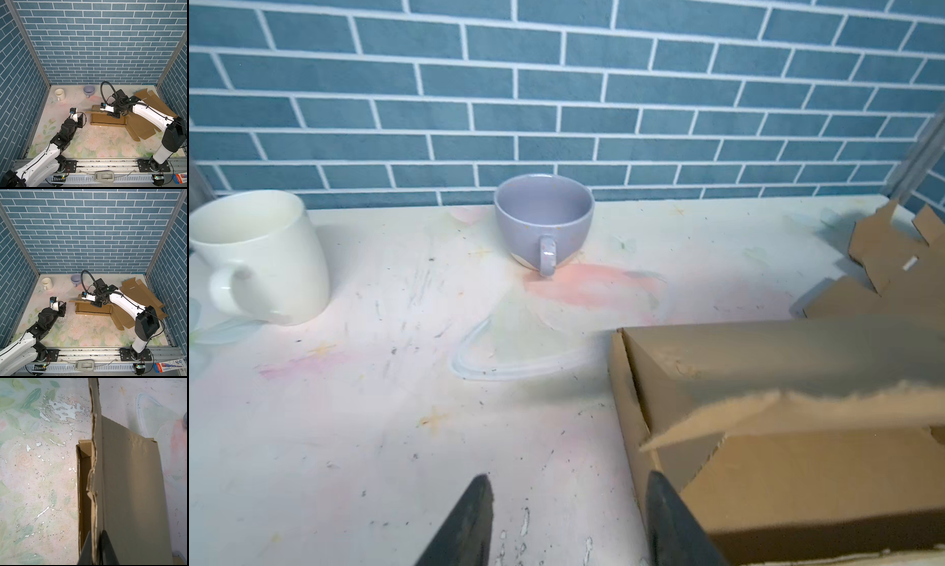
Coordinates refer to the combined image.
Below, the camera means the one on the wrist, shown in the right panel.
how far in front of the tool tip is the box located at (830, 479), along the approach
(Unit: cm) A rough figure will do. 12 cm forward.
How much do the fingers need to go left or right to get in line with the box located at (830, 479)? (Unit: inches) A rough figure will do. Around 9 in right.
